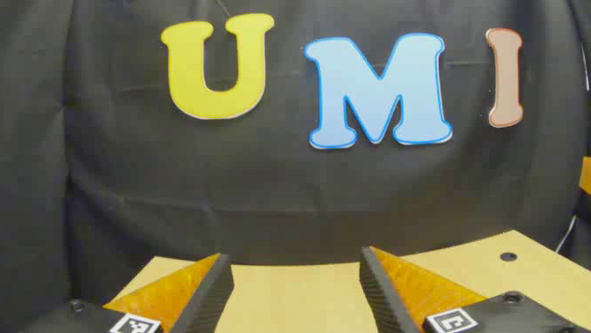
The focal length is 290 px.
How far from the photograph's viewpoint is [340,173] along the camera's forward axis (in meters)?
0.754

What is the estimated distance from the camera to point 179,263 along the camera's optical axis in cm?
70.6

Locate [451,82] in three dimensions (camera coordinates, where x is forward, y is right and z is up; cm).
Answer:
(68.1, 45.7, 25.5)

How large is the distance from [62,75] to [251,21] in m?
0.727

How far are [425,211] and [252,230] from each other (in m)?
0.512

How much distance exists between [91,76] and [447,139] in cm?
113.9

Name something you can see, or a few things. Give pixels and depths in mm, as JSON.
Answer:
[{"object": "wooden desktop", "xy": [268, 321], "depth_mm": 491}]

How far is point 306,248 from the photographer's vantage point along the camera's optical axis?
2.619ft

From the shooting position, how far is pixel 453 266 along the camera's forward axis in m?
0.608

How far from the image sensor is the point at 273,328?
0.471 m

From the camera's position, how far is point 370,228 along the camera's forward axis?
785 mm

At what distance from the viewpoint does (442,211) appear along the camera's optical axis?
774 mm

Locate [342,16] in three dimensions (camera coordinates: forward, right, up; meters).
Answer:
(0.669, 0.139, 0.472)

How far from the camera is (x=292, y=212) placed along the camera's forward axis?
0.777 metres

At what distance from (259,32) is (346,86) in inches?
11.83
